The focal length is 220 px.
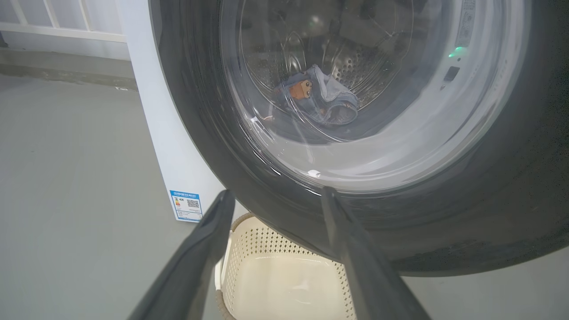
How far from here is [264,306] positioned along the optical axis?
17.32 inches

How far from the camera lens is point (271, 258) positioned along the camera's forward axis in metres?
0.519

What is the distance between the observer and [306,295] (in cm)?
46.8

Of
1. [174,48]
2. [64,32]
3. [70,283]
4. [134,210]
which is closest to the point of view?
[174,48]

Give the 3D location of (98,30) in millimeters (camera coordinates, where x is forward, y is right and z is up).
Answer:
(950, -854, 568)

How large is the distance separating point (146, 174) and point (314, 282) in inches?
22.15

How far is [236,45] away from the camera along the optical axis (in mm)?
306

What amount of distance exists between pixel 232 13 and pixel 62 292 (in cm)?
58.3

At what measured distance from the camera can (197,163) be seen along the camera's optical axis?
0.421 metres

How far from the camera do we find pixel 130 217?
53.6cm

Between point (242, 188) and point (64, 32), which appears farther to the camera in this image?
point (64, 32)

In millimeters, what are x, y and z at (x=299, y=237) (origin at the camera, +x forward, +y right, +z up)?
(312, 22, -121)

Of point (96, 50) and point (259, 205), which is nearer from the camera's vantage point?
point (259, 205)

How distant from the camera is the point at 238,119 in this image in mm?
350

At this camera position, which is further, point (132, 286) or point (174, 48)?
point (132, 286)

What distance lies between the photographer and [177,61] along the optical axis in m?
0.287

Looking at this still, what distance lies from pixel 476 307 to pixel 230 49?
0.757 m

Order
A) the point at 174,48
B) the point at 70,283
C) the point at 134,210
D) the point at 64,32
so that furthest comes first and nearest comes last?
the point at 64,32 > the point at 134,210 > the point at 70,283 > the point at 174,48

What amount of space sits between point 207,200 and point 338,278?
0.353 m

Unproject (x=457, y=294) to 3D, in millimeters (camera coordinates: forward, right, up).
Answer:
(500, 417, -342)

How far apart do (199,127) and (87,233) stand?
1.387 ft

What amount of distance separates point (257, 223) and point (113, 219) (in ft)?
1.216

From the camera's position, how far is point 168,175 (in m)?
0.445
